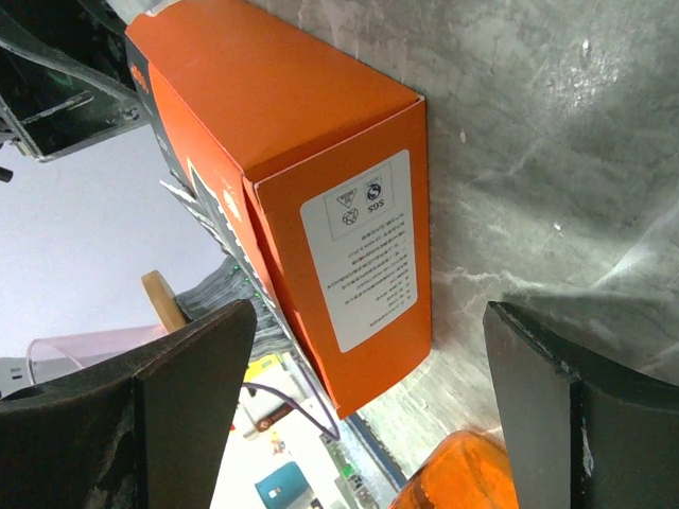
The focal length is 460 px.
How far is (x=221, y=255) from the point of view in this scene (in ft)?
3.129

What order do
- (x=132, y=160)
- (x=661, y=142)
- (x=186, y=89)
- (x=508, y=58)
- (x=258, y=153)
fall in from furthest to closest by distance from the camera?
(x=132, y=160)
(x=186, y=89)
(x=258, y=153)
(x=508, y=58)
(x=661, y=142)

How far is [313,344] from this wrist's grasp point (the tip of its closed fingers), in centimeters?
2.5

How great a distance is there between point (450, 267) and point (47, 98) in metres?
0.257

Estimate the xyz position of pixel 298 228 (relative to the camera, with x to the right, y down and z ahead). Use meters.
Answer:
(-0.011, -0.007, 0.125)

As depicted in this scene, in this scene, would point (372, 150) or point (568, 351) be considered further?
point (372, 150)

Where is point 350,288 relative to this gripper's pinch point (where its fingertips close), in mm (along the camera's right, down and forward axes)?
(-6, -7, 4)

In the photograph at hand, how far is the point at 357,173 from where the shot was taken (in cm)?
12.5

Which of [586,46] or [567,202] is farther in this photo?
[567,202]

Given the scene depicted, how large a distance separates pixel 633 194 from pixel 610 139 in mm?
12

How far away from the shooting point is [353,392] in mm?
194

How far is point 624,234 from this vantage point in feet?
0.294

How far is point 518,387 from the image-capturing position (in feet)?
0.353

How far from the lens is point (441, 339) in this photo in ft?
0.664

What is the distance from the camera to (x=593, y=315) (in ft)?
0.360

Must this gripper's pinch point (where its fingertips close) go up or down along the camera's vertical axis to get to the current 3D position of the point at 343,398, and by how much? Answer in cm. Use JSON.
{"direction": "down", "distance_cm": 4.2}

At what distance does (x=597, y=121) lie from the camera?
8.3 centimetres

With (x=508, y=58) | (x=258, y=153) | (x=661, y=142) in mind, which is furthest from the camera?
(x=258, y=153)

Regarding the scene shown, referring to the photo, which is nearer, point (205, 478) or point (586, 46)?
point (586, 46)

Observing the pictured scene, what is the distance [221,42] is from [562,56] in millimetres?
124

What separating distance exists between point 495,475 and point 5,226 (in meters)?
0.772

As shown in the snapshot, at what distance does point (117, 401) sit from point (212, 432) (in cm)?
4.4

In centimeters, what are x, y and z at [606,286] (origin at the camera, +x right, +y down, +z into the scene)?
(6.2, 0.8, 10.1)

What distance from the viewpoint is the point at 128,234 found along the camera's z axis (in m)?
0.827

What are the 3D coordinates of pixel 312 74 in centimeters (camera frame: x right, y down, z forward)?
(-0.8, -5.5, 14.2)

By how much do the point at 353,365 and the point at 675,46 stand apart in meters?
0.145

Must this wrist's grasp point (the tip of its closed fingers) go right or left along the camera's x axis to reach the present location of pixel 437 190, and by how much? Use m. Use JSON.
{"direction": "right", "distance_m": 0.022}
